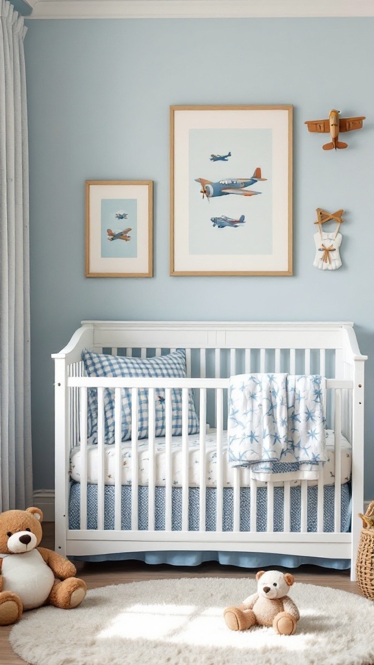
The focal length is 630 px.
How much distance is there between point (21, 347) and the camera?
264 centimetres

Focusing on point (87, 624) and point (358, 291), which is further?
point (358, 291)

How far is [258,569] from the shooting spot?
230 cm

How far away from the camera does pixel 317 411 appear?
7.06 feet

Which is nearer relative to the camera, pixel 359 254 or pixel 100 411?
pixel 100 411

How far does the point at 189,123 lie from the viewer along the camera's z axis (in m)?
2.82

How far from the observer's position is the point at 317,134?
2.81 meters

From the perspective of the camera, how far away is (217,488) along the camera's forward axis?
222 centimetres

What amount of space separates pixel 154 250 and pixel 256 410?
1.04m

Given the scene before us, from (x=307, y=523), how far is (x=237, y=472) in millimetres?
319

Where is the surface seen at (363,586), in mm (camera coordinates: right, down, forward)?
(577, 829, 2053)

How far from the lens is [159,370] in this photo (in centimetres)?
261

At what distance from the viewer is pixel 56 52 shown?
285cm

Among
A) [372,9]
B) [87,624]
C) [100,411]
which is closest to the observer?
[87,624]

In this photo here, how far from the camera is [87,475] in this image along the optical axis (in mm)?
2281

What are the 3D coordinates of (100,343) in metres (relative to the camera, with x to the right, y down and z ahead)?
(-0.39, 0.05, 2.81)

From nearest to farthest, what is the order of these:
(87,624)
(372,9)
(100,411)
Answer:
(87,624) < (100,411) < (372,9)

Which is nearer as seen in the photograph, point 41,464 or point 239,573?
point 239,573

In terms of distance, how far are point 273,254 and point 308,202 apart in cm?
28

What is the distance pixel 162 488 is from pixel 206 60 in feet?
6.14

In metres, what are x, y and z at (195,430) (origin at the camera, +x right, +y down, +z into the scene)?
(0.04, 0.41, 2.62)

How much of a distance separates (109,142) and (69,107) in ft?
0.79

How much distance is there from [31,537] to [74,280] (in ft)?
4.18
